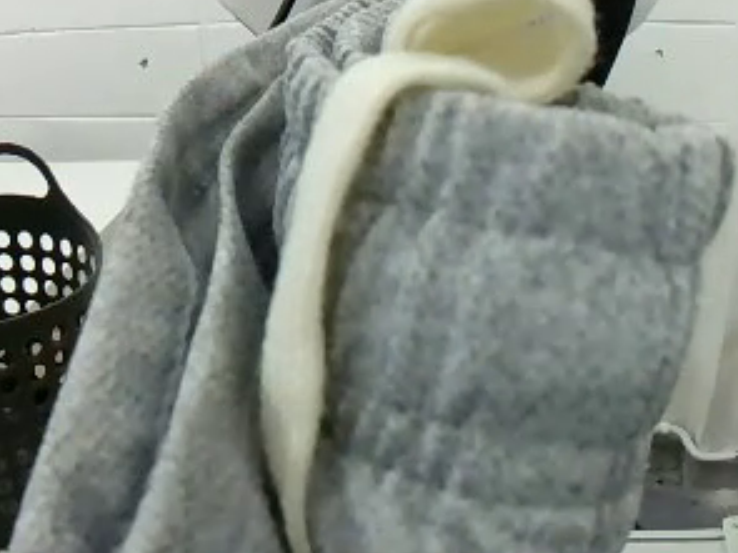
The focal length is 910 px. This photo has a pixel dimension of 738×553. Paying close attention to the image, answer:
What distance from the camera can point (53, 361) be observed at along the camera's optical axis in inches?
23.51

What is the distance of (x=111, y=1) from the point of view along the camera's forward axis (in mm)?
1708

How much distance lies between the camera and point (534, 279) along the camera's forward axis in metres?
0.082

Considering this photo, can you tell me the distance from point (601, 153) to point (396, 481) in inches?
1.43

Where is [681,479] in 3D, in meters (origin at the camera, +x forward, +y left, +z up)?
(1.976, -0.725, -0.469)

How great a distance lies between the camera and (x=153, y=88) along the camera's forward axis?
1.770m

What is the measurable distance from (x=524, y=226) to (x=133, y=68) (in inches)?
70.61

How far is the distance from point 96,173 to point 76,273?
710 millimetres

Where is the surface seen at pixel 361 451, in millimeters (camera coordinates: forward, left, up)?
(87, 1, -17)

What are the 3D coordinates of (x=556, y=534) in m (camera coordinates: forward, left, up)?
(0.086, -0.019, -0.025)

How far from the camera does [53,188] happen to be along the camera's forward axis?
2.227 feet

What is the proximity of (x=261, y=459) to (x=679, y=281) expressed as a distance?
0.044 metres

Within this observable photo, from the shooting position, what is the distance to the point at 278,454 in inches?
3.40

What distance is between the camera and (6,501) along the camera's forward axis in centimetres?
60.8

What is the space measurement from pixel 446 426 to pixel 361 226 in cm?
2.1

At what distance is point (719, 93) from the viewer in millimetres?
1638

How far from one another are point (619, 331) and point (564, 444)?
0.47 inches

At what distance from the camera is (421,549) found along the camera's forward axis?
0.086 metres
